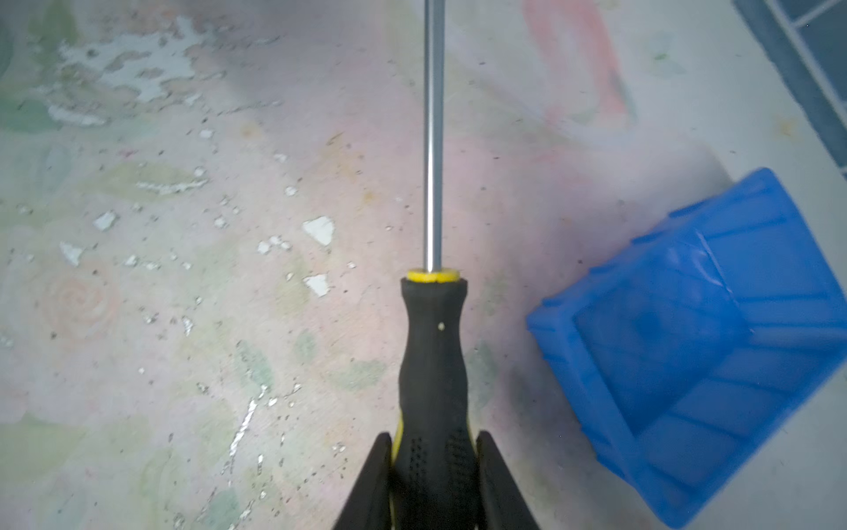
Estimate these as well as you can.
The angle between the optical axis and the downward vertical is 13 deg.
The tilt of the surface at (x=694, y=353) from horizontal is 1 deg.
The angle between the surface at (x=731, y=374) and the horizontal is 86 deg.
